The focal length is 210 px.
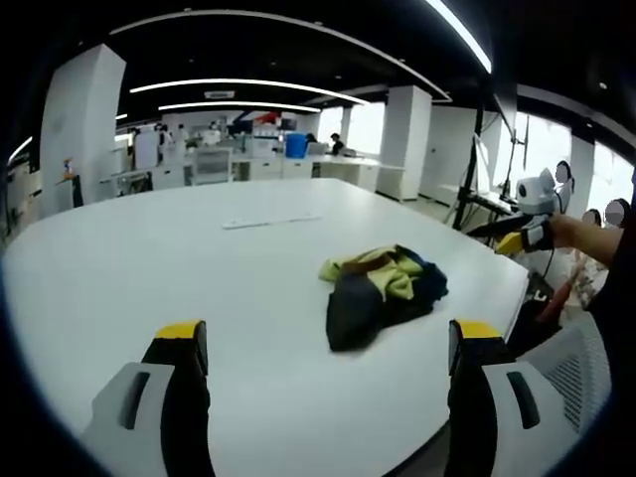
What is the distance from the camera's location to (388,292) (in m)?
0.288

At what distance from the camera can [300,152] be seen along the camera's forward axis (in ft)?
8.864

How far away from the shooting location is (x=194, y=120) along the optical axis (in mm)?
4983

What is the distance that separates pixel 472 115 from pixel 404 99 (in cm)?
173.3

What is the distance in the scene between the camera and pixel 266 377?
0.602 ft

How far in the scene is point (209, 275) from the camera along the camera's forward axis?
32.4cm

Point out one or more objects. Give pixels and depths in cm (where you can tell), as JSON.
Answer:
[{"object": "thin pale strip", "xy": [270, 221], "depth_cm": 57.4}, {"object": "big white table", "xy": [150, 258], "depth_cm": 32.7}, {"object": "dark stand", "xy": [472, 164], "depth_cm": 75.2}, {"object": "white mesh chair", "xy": [585, 368]}, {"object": "crumpled garment", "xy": [383, 283], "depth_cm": 29.0}]

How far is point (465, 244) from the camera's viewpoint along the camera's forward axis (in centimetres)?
57.6

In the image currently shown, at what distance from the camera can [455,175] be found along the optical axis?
4.194 meters

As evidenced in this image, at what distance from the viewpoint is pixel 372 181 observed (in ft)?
11.067

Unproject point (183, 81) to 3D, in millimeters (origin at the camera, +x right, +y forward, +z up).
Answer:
(-3298, 3001, 3478)

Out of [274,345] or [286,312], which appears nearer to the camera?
[274,345]

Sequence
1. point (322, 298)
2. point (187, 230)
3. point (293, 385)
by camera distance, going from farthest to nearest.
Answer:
point (187, 230) → point (322, 298) → point (293, 385)

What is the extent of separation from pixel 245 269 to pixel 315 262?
135 mm

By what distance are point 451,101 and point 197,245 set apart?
229.95 inches

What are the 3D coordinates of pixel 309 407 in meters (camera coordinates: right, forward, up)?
(-0.018, 0.157, -0.173)

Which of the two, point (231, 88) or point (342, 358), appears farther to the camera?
point (231, 88)

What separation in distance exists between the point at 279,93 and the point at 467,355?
287.44 inches
